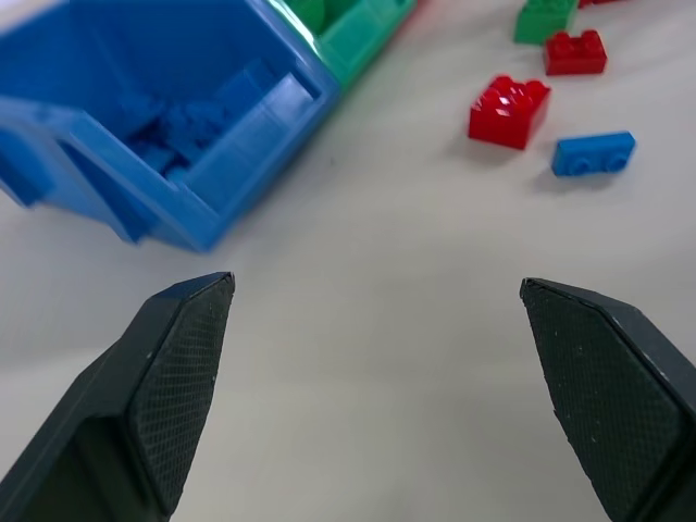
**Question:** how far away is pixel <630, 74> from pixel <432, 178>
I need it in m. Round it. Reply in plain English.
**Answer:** Measured point to point, pixel <432, 178> and pixel <630, 74> are 0.14 m apart.

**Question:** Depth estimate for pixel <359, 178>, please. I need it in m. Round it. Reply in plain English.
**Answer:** By my estimate, pixel <359, 178> is 0.23 m from the camera.

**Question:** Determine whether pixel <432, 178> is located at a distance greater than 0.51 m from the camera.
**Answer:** No

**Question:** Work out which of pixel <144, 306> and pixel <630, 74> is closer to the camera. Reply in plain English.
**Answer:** Looking at pixel <144, 306> and pixel <630, 74>, what sits nearer the lens is pixel <144, 306>.

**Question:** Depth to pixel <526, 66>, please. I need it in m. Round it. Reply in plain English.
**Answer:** Pixel <526, 66> is at a depth of 0.27 m.

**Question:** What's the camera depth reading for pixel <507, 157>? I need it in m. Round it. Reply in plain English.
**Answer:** From where the picture was taken, pixel <507, 157> is about 0.22 m away.

